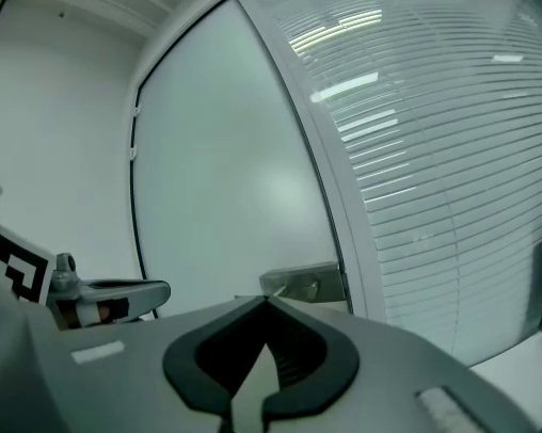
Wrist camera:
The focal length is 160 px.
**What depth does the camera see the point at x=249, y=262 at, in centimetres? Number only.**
36.2

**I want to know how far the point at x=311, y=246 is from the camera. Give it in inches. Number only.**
11.8

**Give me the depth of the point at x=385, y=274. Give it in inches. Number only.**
9.3

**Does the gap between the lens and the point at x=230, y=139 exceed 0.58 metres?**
No

